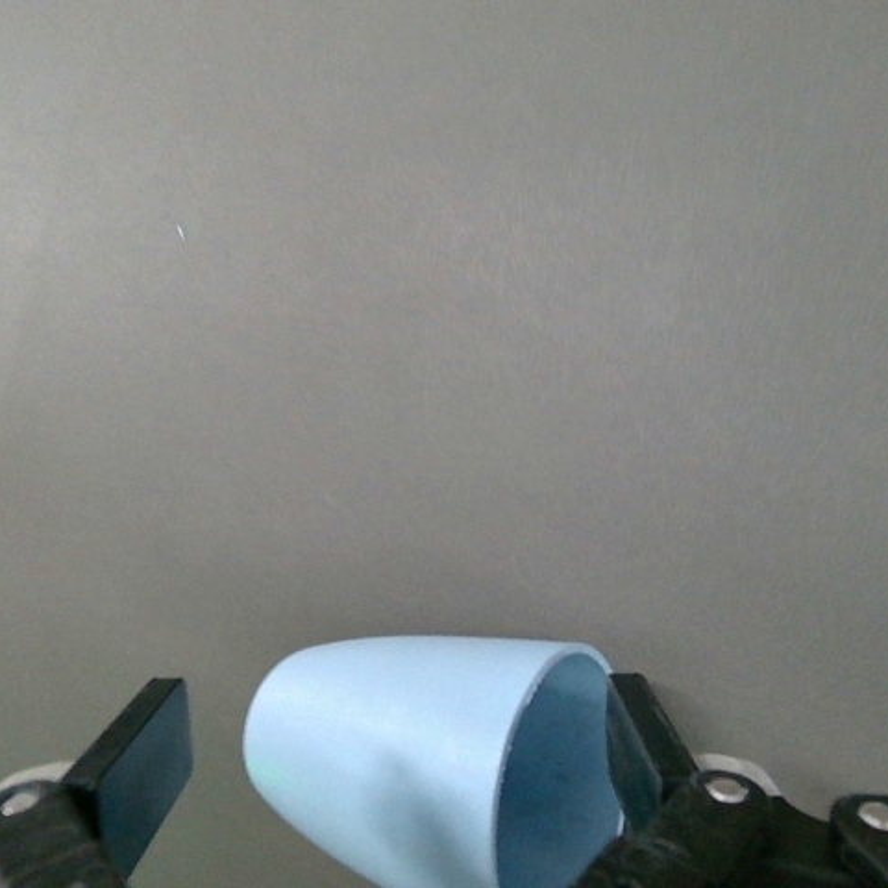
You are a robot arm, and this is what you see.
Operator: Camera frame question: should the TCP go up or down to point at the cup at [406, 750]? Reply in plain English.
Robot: Looks like down.
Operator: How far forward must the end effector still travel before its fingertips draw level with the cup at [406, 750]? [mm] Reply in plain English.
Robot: Still 13 millimeters.
